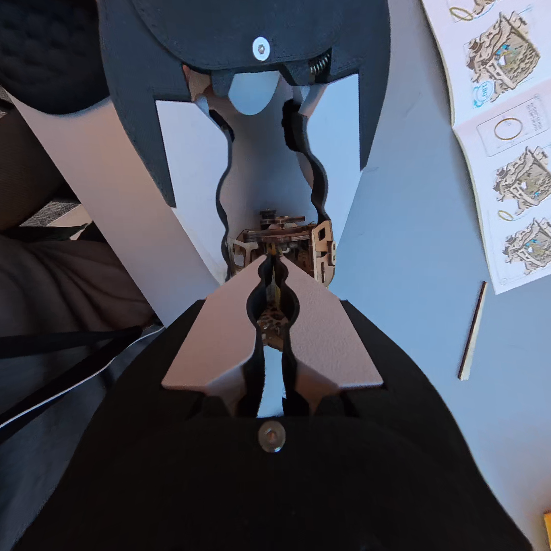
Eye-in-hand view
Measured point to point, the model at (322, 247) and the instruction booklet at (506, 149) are 7 inches apart.
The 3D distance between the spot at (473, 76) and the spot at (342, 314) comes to 8 inches.
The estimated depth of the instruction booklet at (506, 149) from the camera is 7 inches.
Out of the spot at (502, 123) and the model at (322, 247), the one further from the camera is the spot at (502, 123).
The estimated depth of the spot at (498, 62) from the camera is 6 inches.
